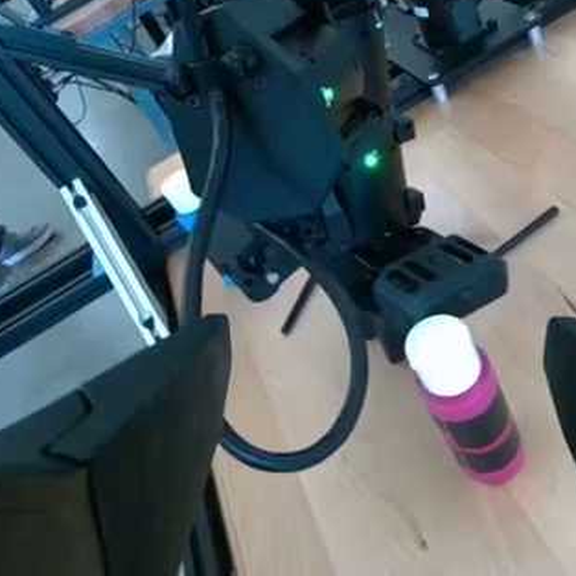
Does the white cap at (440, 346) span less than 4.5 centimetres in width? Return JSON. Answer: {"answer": true}
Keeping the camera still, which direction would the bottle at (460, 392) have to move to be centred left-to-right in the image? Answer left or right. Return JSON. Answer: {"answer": "left"}
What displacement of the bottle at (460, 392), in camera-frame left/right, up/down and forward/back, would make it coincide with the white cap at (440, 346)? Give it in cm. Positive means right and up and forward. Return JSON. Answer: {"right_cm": -1.0, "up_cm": 2.0, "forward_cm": -0.7}
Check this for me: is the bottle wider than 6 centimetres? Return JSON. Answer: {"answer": false}
